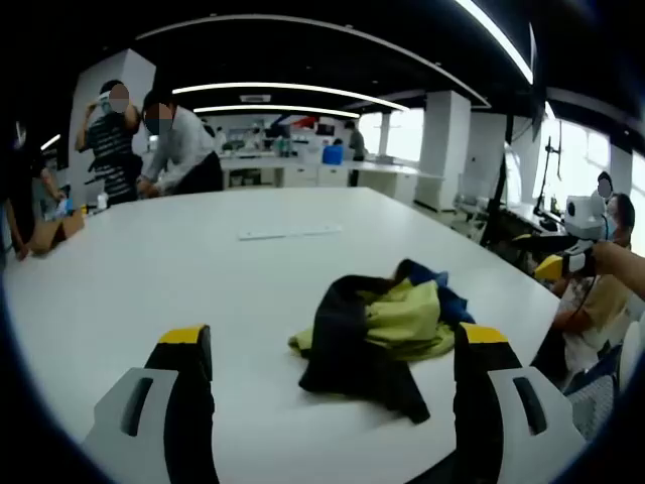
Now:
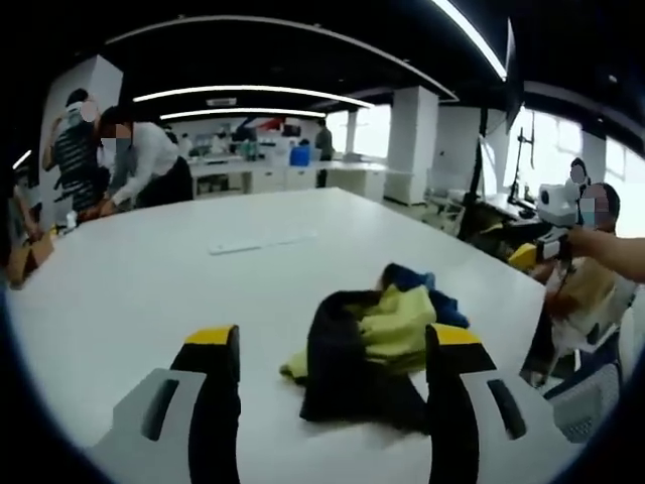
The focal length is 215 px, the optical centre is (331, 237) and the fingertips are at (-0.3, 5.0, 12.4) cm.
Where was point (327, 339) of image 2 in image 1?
[334, 317]
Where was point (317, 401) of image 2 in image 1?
[317, 374]
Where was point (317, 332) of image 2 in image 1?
[326, 309]
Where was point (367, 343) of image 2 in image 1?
[371, 326]
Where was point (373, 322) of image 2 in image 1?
[380, 307]
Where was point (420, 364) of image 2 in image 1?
[425, 354]
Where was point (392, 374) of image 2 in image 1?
[395, 359]
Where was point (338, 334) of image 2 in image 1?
[345, 314]
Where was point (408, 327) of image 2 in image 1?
[411, 315]
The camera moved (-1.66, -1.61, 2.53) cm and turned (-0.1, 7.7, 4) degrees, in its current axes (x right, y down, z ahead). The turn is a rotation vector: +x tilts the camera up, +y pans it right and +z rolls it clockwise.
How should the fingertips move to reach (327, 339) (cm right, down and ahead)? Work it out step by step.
In image 1: (334, 317)
Lens distortion: too large to triangulate
Estimated depth ≈ 19.0 cm
Right of the camera ≈ -0.4 cm
Down from the camera ≈ 9.8 cm
Offset = (right, down, depth) - fingertips = (-0.4, 9.8, 19.0) - (-0.3, 5.0, 12.4) = (-0.1, 4.8, 6.6) cm
Between the fingers? no
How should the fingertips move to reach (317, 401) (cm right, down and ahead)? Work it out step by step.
In image 1: (317, 374)
Lens distortion: too large to triangulate
Estimated depth ≈ 16.3 cm
Right of the camera ≈ -1.3 cm
Down from the camera ≈ 15.9 cm
Offset = (right, down, depth) - fingertips = (-1.3, 15.9, 16.3) - (-0.3, 5.0, 12.4) = (-1.0, 10.9, 3.9) cm
Between the fingers? no
